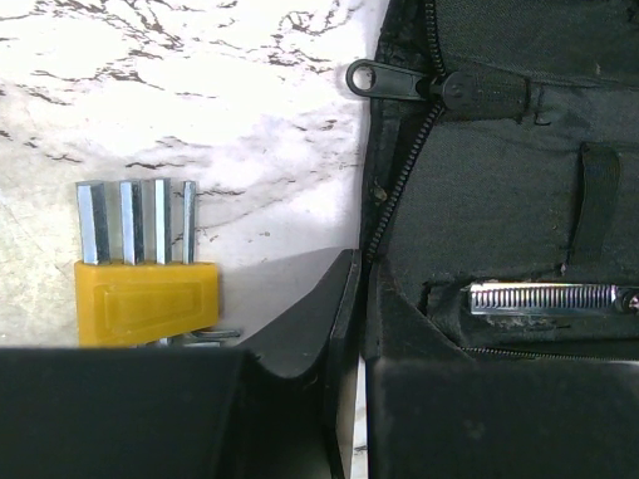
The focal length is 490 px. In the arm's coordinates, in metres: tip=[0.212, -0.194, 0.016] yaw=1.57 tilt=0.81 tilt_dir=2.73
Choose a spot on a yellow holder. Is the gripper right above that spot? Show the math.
Yellow holder: pixel (131, 306)
Going straight down, the gripper lands at: (361, 269)
Error right in the image ≈ -0.063 m
Error up in the image ≈ -0.001 m
Image right, in the arm's axes = (cos(yaw), sin(yaw)) = (cos(1.57), sin(1.57)) = (0.001, 1.000)
Image up, in the arm's axes = (-sin(yaw), cos(yaw)) = (-1.000, 0.001)
Move = error right × image right + error up × image up = -0.063 × (0.001, 1.000) + (-0.001) × (-1.000, 0.001) = (0.001, -0.063) m
Goal = tip + move = (0.212, -0.194) + (0.001, -0.063) = (0.213, -0.257) m
Distance to move = √(0.001² + (-0.063)²) = 0.063 m
Lined up (within 0.02 m)? 0.063 ≥ 0.02, so no
